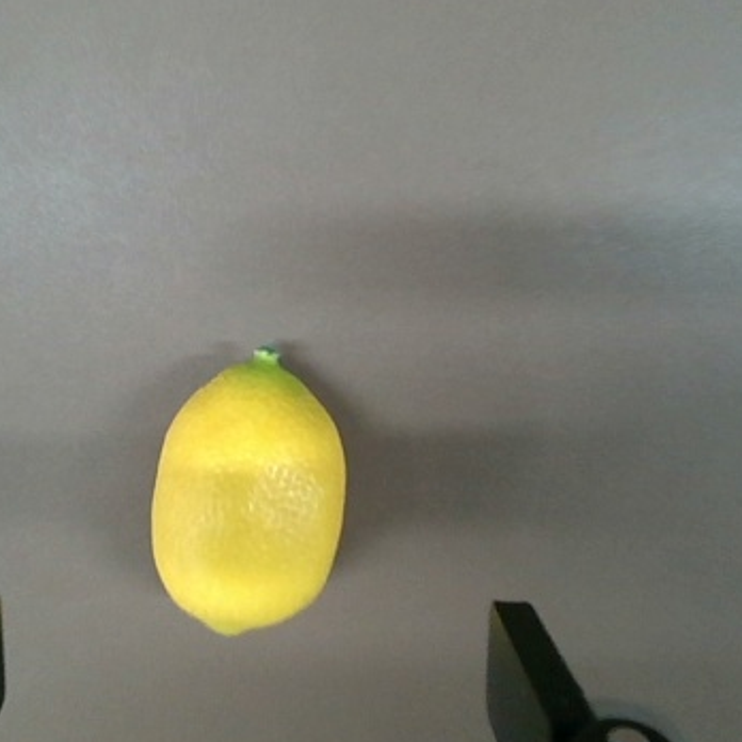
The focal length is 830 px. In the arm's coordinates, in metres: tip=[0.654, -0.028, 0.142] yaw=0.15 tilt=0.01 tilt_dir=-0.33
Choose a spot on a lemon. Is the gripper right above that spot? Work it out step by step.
Lemon: pixel (246, 512)
Spot straight below the gripper: (261, 511)
Error right in the picture: about -0.005 m
Error up in the picture: about 0.000 m
Picture right, in the arm's axes = (cos(yaw), sin(yaw)) = (cos(0.15), sin(0.15)) = (0.989, 0.149)
Picture up, in the arm's axes = (-sin(yaw), cos(yaw)) = (-0.149, 0.989)
Move = error right * picture right + error up * picture up = -0.005 * (0.989, 0.149) + 0.000 * (-0.149, 0.989) = (-0.005, -0.001) m
Target = tip + move = (0.654, -0.028) + (-0.005, -0.001) = (0.649, -0.029) m
Length of the move = sqrt((-0.005)^2 + (-0.001)^2) = 0.005 m
Lined up (within 0.02 m)? 0.005 < 0.02, so yes
